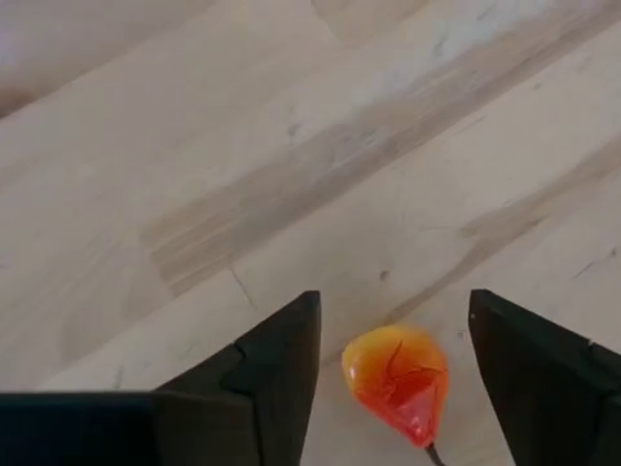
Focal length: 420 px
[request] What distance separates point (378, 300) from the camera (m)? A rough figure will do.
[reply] ~0.14m
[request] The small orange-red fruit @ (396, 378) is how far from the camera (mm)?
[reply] ~112mm
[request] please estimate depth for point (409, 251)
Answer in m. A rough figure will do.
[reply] ~0.14m
